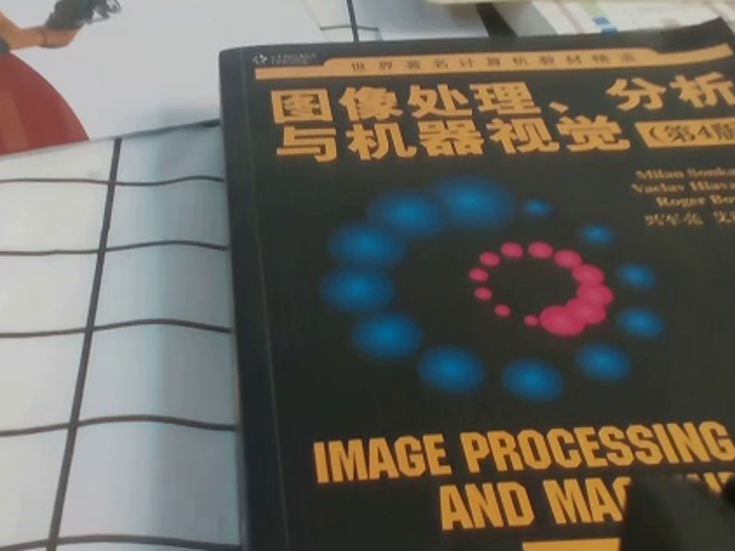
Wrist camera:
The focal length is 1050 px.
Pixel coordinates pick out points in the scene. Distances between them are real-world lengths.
Input: need distance the spot at pixel (x=256, y=20) to the spot at pixel (x=188, y=70)
Output: Somewhere around 51 mm.
Input: How far into the scene is the spot at pixel (x=291, y=330), counting from the camera?
Output: It's 268 mm away.
Input: For this image, is the spot at pixel (x=188, y=70) less than 200 mm away from the camera?
Output: No
Input: Is it the case that the spot at pixel (x=272, y=482) lies farther from the camera than the spot at pixel (x=382, y=163)?
Output: No
Input: Estimate the true distance between the spot at pixel (x=387, y=344) and the spot at pixel (x=272, y=482).
Output: Straight line: 52 mm.
Input: I want to know how far the spot at pixel (x=387, y=344) is from the camera.
Output: Close to 265 mm.
Input: Is the spot at pixel (x=681, y=375) farther from the camera than the spot at pixel (x=256, y=20)?
Output: No
